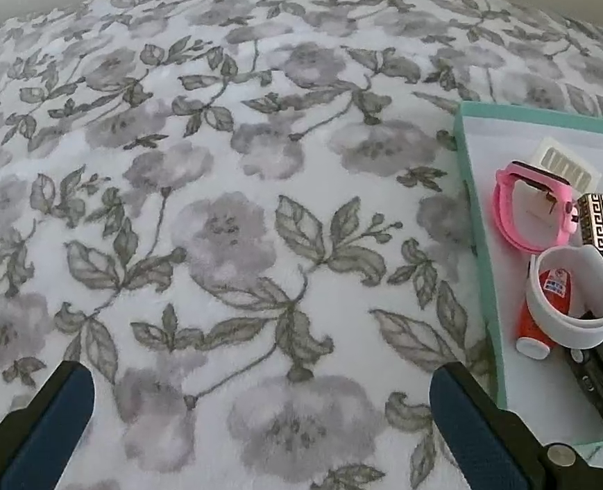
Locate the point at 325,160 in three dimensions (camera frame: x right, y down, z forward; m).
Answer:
(0.017, -0.058, 0.293)

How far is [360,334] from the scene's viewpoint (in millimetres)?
228

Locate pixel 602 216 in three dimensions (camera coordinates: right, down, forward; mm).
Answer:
(187, -17, 215)

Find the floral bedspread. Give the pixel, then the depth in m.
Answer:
(192,257), 0.259 m

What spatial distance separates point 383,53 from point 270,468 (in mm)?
332

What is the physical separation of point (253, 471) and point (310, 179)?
0.185 metres

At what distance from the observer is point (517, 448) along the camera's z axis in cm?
7.2

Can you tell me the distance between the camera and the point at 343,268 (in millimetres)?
250

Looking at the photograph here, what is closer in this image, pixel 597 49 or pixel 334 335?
pixel 334 335

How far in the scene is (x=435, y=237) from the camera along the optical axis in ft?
0.847

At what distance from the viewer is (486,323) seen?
22.5 centimetres

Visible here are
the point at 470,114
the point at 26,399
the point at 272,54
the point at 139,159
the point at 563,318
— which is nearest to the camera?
the point at 563,318

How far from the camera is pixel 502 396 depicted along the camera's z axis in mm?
180

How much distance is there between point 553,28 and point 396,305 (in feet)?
1.331

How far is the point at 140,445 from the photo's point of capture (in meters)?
0.198

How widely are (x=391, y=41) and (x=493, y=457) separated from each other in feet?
1.244

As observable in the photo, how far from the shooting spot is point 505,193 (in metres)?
0.249

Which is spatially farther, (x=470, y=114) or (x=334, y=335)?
(x=470, y=114)
